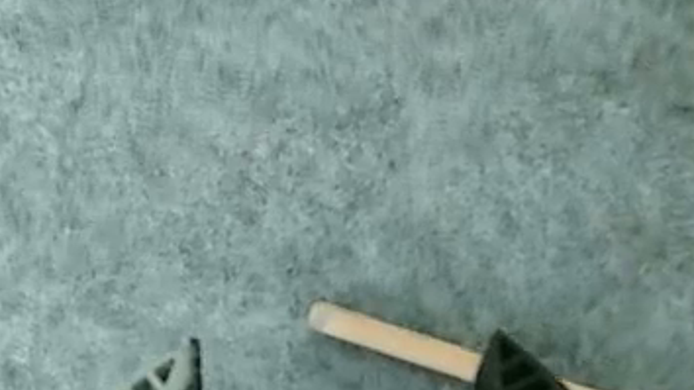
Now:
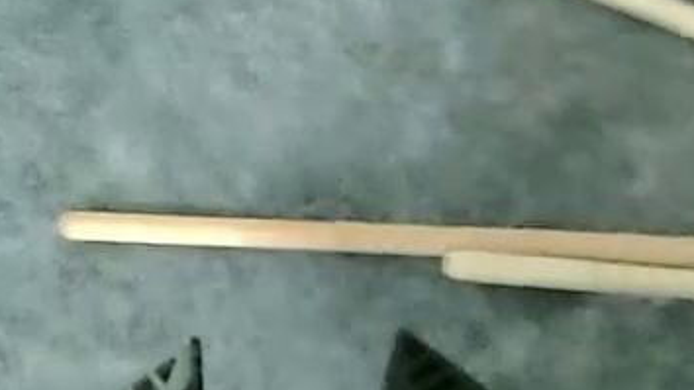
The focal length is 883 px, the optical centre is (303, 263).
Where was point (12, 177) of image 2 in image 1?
[271, 254]
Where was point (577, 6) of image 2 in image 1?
out of view
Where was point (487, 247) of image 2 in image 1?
out of view
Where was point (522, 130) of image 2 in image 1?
out of view
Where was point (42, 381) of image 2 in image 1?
out of view
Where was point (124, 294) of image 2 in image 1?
out of view
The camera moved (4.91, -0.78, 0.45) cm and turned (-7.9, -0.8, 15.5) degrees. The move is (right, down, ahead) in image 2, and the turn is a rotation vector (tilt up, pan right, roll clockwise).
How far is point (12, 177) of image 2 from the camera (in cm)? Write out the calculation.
In image 1: (271, 254)
Lens distortion: small
Without the rotation = (271, 254) rotated by (7.9, 0.8, -15.5) degrees = (265, 140)
Shift in x = 265 - 12 = 253 px
Pixels from centre = 265 - 303 = -38 px
Depth = (focal length * move right - pixels from centre * move ahead) / shift = (883 * 4.91 - (-38) * 0.45) / 253 = (4335.53 - (-17.1)) / 253 = 4352.63 / 253 = 17.2 cm
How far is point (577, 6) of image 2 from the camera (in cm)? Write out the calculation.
In image 1: out of view, so can't triangulate
Estimated depth ~ 16.8 cm
